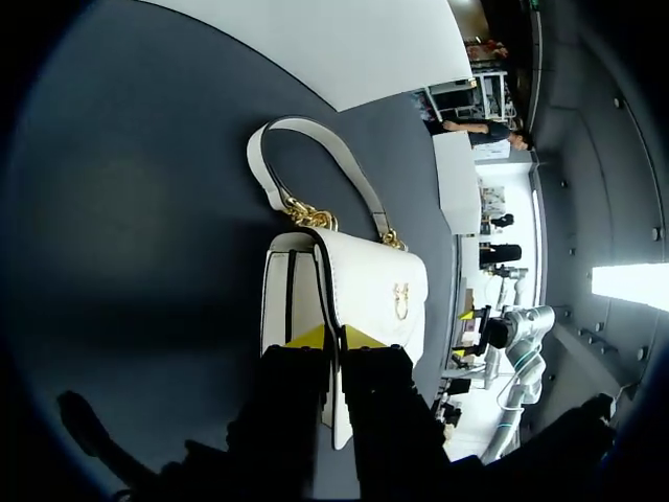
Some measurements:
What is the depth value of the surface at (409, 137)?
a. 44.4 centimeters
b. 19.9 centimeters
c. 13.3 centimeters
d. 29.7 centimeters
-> a. 44.4 centimeters
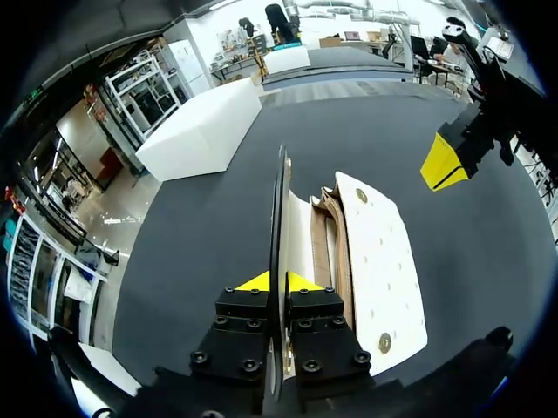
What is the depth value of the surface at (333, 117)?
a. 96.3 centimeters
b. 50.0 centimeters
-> b. 50.0 centimeters
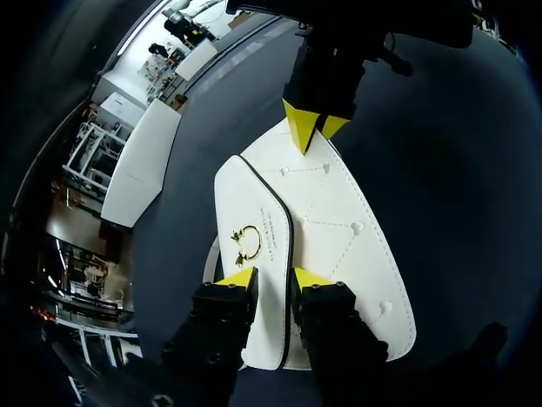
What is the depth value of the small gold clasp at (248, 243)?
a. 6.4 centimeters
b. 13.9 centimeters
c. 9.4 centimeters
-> b. 13.9 centimeters
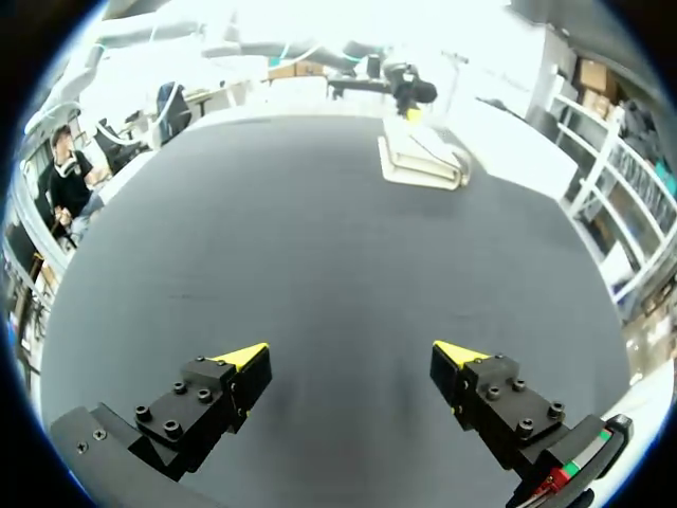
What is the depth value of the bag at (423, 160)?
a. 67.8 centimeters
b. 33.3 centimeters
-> b. 33.3 centimeters
